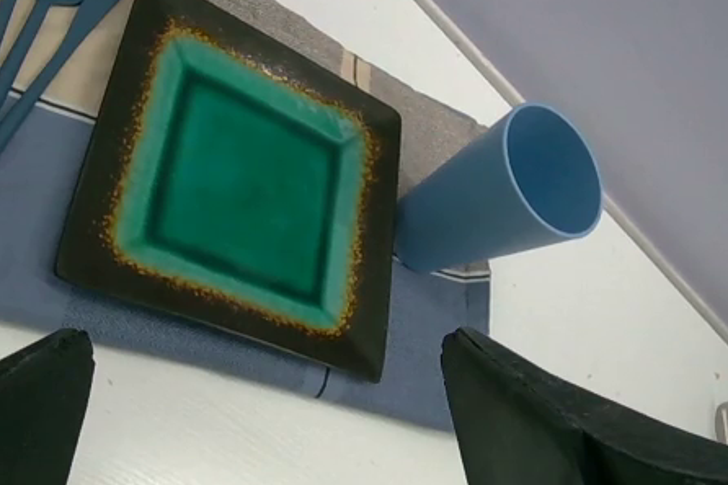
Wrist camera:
Input: Would turning the camera to the right make the blue cup located at [518, 196] drift toward the edge of the frame?
Options: no | yes
Output: no
Input: Of the two upright gridlines in a rule-of-thirds overlay, which one, left or right, is closer to the square dark-rimmed plate located at [234, 206]?
Options: left | right
Output: left
